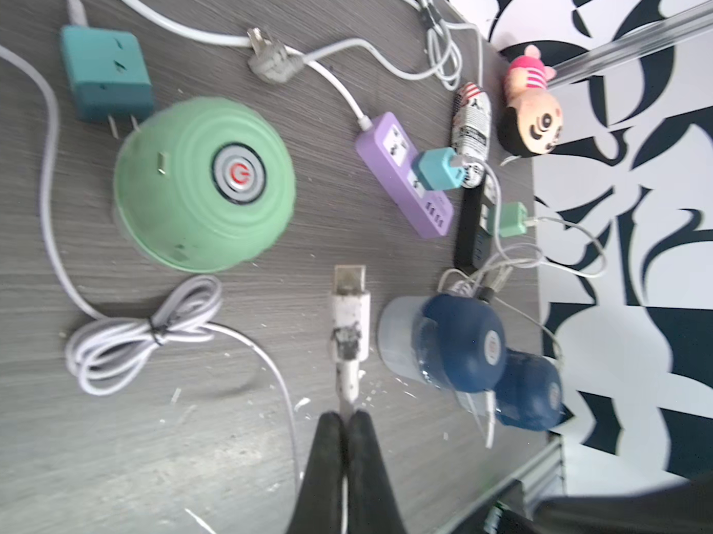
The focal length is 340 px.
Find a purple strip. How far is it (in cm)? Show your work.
Position in the image: (404, 182)
Endpoints: (371, 127), (442, 236)
Apparent size = sqrt((442 - 371)^2 + (236 - 127)^2) = 130 px
Physical size ≈ 15.6 cm
Depth = focal length * physical size / apparent size = 340 * 15.6 / 130 = 40.8 cm
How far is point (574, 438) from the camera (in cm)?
70.2
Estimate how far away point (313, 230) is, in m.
0.337
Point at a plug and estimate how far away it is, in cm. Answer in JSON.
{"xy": [349, 312], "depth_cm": 8.6}
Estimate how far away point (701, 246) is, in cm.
59.9
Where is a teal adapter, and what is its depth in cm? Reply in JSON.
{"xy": [105, 75], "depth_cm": 20.7}
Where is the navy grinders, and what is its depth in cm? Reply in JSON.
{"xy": [460, 351], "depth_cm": 30.8}
